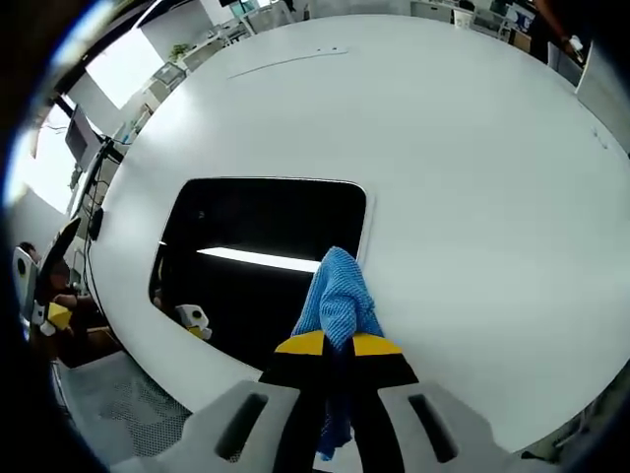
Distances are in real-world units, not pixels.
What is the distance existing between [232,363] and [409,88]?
35.1 cm

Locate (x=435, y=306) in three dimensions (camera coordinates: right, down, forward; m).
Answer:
(0.074, 0.045, 0.120)

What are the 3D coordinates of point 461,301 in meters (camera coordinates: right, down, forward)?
(0.094, 0.042, 0.117)

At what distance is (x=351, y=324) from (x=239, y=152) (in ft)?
0.698

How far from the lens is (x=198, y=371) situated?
0.443 ft

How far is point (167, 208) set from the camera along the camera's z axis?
0.691ft

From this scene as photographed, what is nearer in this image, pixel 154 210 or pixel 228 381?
pixel 228 381

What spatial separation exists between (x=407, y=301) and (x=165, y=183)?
33.5cm

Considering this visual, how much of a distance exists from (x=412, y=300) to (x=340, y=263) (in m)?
0.056

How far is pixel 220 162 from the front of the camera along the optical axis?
0.693 ft

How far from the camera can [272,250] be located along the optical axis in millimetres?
153

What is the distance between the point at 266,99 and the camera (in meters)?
0.244

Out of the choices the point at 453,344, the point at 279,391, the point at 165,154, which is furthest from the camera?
the point at 165,154

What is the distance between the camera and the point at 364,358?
0.077 metres

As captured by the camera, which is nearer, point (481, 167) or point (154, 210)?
point (481, 167)

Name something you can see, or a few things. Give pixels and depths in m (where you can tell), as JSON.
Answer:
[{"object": "blue cloth", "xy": [338, 300], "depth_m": 0.104}, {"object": "mirror", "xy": [266, 256]}]

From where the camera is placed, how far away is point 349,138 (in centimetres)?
18.1

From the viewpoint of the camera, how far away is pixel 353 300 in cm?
10.5
